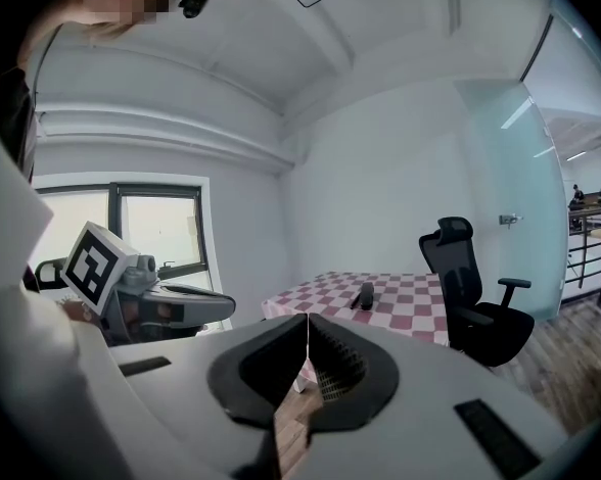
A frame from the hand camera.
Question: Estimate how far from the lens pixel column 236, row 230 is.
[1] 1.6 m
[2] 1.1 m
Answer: 1

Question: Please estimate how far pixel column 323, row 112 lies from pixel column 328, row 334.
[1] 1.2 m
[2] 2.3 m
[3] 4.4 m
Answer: 2

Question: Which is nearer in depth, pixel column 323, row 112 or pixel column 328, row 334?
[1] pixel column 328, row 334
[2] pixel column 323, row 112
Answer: 1

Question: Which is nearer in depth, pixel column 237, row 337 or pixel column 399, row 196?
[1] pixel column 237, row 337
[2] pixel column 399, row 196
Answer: 1

